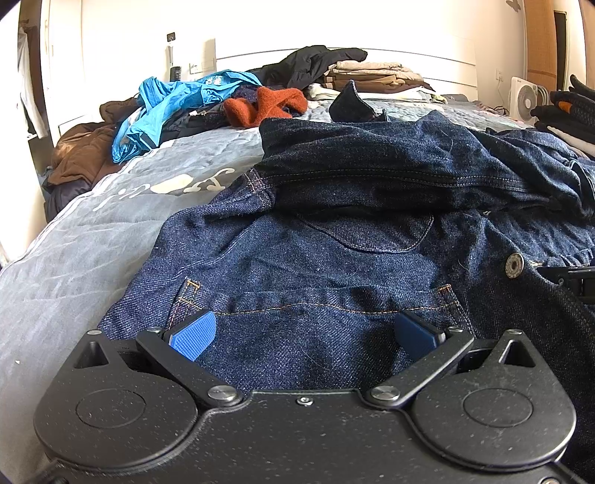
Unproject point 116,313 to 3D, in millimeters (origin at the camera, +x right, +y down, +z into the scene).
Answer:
(-107, 38, 128)

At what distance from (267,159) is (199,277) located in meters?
0.112

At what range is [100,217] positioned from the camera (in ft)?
0.894

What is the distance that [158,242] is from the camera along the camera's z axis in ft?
0.576

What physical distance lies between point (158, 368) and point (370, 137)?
0.632 ft

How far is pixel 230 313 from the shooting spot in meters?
0.152

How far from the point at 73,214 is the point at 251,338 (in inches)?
14.00

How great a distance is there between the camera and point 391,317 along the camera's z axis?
0.146 m

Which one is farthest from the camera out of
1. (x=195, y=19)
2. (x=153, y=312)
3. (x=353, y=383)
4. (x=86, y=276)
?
(x=195, y=19)

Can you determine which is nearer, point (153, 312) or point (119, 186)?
point (153, 312)

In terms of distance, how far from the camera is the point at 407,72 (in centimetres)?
114.6

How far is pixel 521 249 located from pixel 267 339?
0.711ft

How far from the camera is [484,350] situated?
3.08 inches

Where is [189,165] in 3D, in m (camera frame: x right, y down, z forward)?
(-0.186, -0.130, 0.408)

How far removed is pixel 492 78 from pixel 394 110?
4.287ft

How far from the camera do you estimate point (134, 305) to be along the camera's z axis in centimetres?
13.6

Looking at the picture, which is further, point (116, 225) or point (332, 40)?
point (332, 40)

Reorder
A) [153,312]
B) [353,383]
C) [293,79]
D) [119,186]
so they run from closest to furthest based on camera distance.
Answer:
[353,383] → [153,312] → [119,186] → [293,79]

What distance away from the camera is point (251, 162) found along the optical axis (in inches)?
14.54

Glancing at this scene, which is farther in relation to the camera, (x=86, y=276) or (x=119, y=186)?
(x=119, y=186)

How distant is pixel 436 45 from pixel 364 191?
178.9cm

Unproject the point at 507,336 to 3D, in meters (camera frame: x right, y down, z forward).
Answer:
(0.072, 0.032, 0.077)

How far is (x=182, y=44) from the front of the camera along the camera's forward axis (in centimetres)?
129.9
